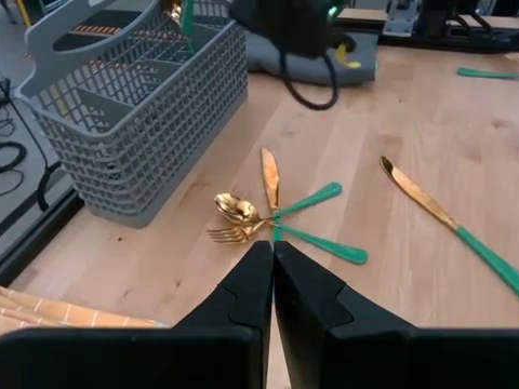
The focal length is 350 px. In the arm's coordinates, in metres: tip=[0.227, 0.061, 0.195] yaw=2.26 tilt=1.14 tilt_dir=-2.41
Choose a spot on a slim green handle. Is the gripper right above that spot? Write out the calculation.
Slim green handle: at (354, 254)
Where the gripper would land: below the image
Gap right in the image ≈ 0.083 m
Gap up in the image ≈ 0.144 m
Image right, in the arm's axes = (cos(yaw), sin(yaw)) = (cos(2.26), sin(2.26)) = (-0.636, 0.772)
Image up, in the arm's axes = (-sin(yaw), cos(yaw)) = (-0.772, -0.636)
Move = gap right * image right + gap up * image up = 0.083 * (-0.636, 0.772) + 0.144 * (-0.772, -0.636) = (-0.164, -0.028) m
Target = tip + move = (0.227, 0.061) + (-0.164, -0.028) = (0.063, 0.033) m
Distance to move = sqrt((-0.164)^2 + (-0.028)^2) = 0.166 m
Lined up (within 0.02 m)? 0.166 >= 0.02, so no
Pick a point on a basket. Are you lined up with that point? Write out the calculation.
Basket: at (167, 93)
Where the gripper would land: below the image
Gap right in the image ≈ -0.102 m
Gap up in the image ≈ 0.284 m
Image right, in the arm's axes = (cos(yaw), sin(yaw)) = (cos(2.26), sin(2.26)) = (-0.636, 0.772)
Image up, in the arm's axes = (-sin(yaw), cos(yaw)) = (-0.772, -0.636)
Move = gap right * image right + gap up * image up = -0.102 * (-0.636, 0.772) + 0.284 * (-0.772, -0.636) = (-0.154, -0.259) m
Target = tip + move = (0.227, 0.061) + (-0.154, -0.259) = (0.073, -0.198) m
Distance to move = sqrt((-0.154)^2 + (-0.259)^2) = 0.301 m
Lined up (within 0.02 m)? 0.301 >= 0.02, so no
